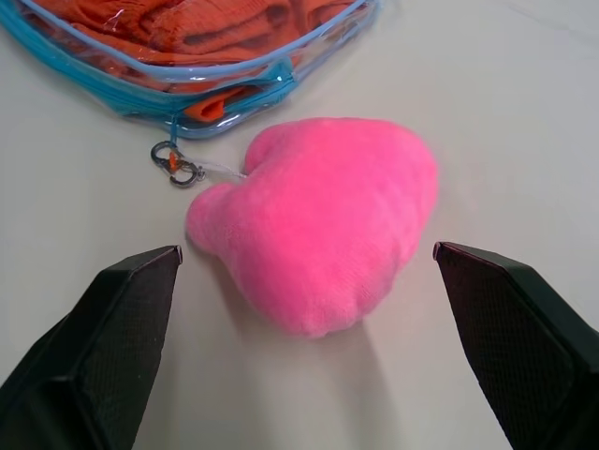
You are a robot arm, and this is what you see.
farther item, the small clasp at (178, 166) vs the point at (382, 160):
small clasp at (178, 166)
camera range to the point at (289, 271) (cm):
10.5
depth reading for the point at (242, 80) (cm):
17.0
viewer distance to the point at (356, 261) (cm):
10.9
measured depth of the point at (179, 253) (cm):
10.2
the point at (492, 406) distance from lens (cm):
7.5
